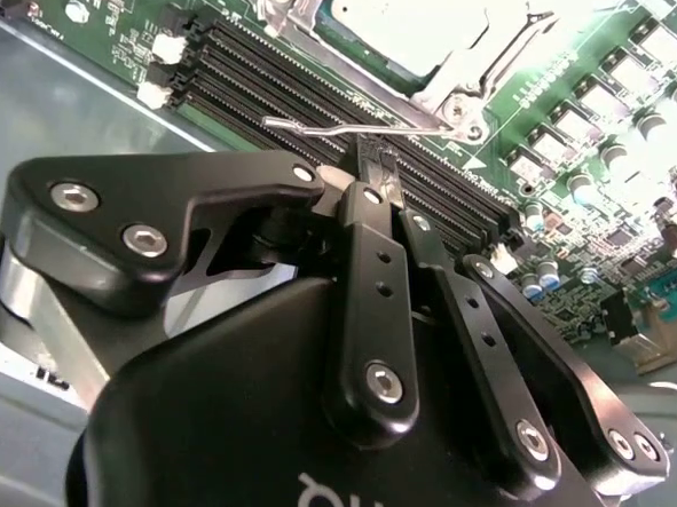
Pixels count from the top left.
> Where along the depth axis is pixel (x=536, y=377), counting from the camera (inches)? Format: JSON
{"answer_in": 4.3}
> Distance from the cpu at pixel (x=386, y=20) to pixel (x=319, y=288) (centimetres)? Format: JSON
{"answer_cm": 9.6}
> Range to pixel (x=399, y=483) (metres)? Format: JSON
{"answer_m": 0.065}
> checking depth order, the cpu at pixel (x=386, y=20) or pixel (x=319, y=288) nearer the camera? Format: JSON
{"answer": "pixel (x=319, y=288)"}
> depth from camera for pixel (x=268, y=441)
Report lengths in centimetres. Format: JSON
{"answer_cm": 6.1}
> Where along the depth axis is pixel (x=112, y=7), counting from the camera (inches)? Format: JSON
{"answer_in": 6.5}
